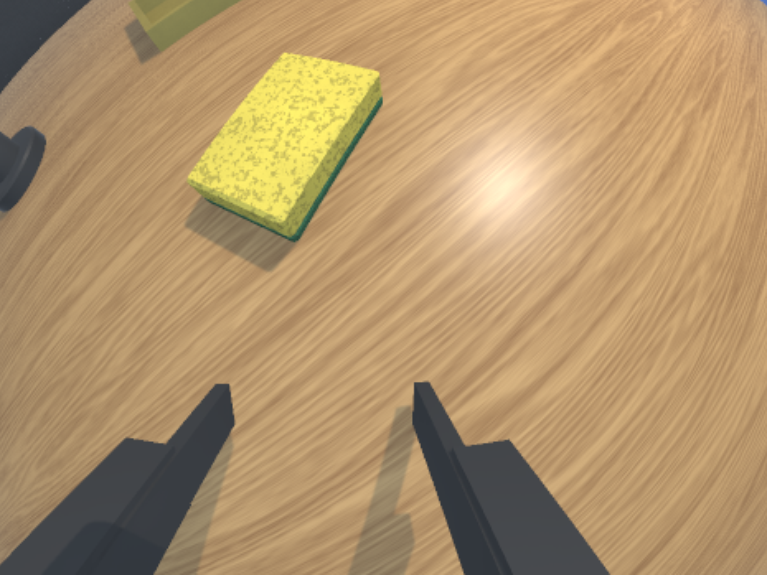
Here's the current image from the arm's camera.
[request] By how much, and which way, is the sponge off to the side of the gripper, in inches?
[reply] 0.6 inches left
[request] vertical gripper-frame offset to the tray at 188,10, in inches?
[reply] 10.2 inches up
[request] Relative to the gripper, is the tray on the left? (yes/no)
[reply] yes
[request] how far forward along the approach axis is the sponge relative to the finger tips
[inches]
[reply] about 1.4 inches
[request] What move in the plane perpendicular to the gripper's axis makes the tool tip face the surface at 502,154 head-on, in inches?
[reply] 3.4 inches right / 4.1 inches up
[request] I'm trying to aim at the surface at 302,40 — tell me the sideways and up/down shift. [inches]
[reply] 0.8 inches left / 7.9 inches up
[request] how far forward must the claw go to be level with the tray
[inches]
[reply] about 4.8 inches
